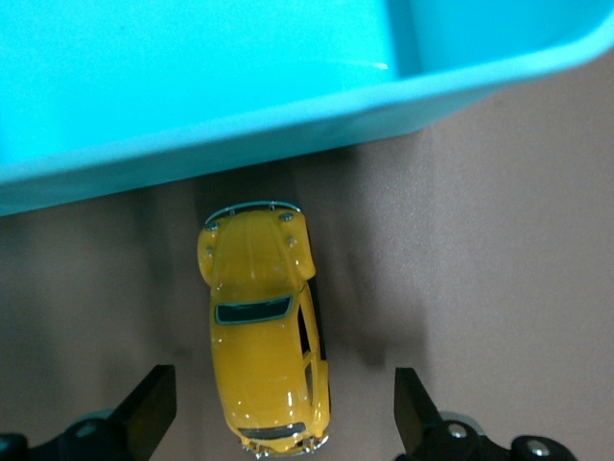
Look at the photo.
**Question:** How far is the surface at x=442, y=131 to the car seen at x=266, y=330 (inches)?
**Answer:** Around 4.4 inches.

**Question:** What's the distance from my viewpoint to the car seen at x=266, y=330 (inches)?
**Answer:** Around 5.2 inches.

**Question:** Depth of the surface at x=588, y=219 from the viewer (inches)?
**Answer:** Around 6.4 inches.

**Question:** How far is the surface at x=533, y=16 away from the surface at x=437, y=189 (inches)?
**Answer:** Around 3.4 inches.

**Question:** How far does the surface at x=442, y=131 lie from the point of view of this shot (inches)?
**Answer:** Around 6.4 inches.

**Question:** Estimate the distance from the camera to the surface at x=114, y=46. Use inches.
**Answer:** Around 6.5 inches.

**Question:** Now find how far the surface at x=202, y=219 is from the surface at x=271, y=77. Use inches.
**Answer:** Around 2.8 inches.

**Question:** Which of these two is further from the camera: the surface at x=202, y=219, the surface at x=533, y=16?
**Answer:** The surface at x=202, y=219.

